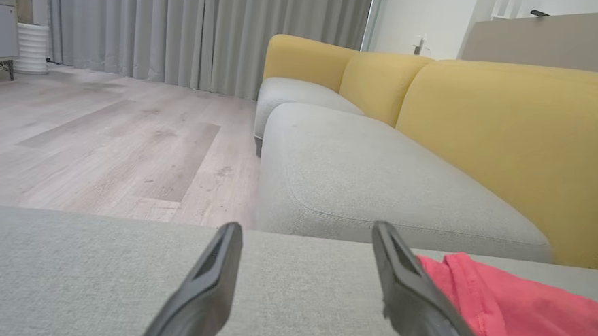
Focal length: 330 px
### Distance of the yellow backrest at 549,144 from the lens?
~74.4 cm.

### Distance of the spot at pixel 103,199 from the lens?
~106.8 cm.

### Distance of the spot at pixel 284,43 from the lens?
~268.8 cm.

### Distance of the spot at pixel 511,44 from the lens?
~139.5 cm.

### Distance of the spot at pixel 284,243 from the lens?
~36.0 cm.

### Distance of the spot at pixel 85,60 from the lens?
~327.4 cm.

